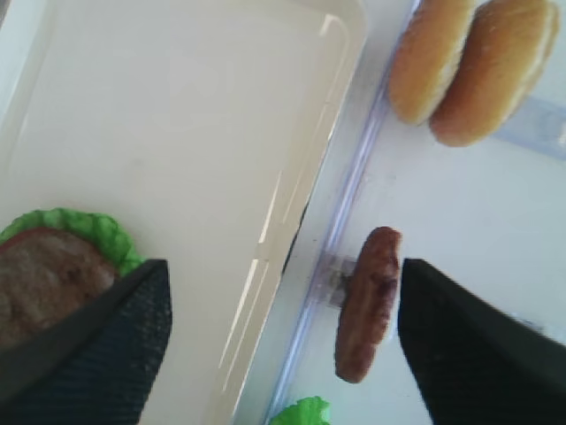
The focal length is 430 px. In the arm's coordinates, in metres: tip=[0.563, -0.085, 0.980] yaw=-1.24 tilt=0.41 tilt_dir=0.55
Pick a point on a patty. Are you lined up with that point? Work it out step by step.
Patty: at (54, 272)
Spot straight below the gripper: (306, 237)
Offset right in the picture: about -0.164 m
Offset up in the picture: about -0.022 m
Picture right, in the arm's axes = (cos(yaw), sin(yaw)) = (cos(-1.24), sin(-1.24)) = (0.325, -0.946)
Picture up, in the arm's axes = (-sin(yaw), cos(yaw)) = (0.946, 0.325)
Move = offset right * picture right + offset up * picture up = -0.164 * (0.325, -0.946) + (-0.022) * (0.946, 0.325) = (-0.074, 0.148) m
Goal = tip + move = (0.563, -0.085) + (-0.074, 0.148) = (0.489, 0.063) m
Length of the move = sqrt((-0.074)^2 + 0.148^2) = 0.165 m
Lined up (within 0.02 m)? 0.165 >= 0.02, so no
